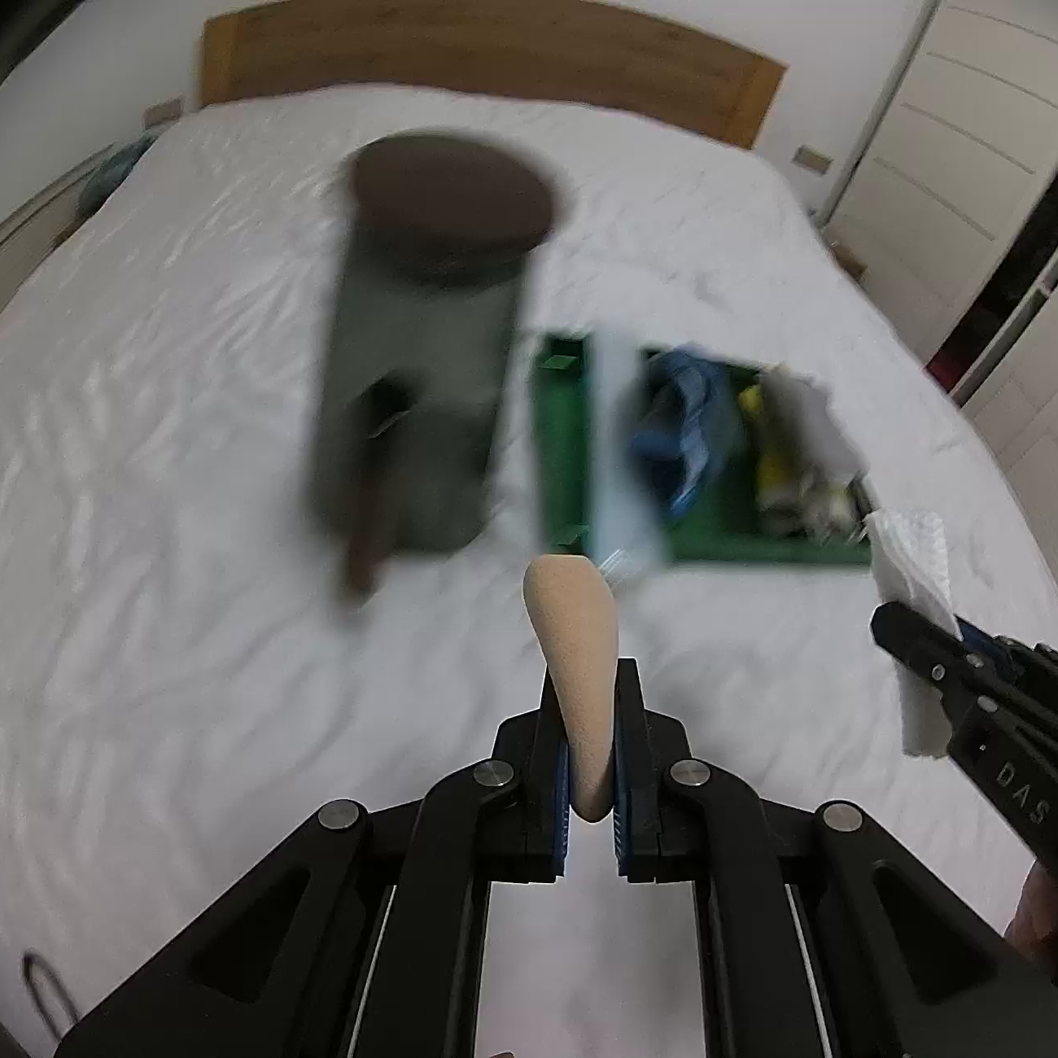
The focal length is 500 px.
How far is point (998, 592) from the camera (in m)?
0.420
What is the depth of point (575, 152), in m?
0.742
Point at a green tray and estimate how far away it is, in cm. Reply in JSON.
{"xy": [719, 531], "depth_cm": 33.2}
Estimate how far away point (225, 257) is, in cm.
38.7
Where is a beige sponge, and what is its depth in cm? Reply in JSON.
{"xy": [566, 592], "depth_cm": 10.9}
